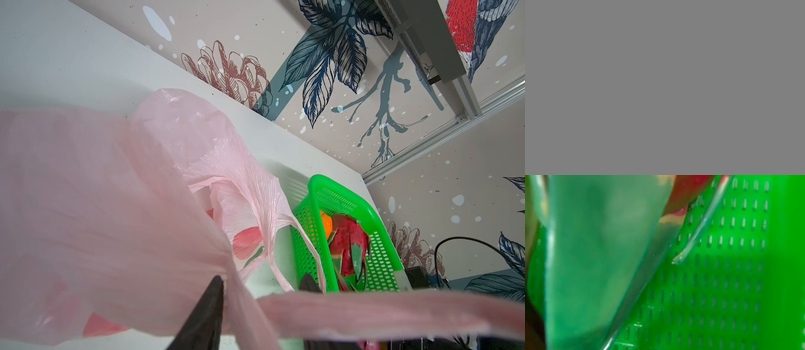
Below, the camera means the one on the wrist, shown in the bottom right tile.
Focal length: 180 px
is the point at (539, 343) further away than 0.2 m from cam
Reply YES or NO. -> NO
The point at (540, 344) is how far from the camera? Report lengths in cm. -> 10.2 cm
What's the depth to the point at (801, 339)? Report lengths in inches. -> 3.4 in
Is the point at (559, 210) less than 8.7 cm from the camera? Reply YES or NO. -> YES
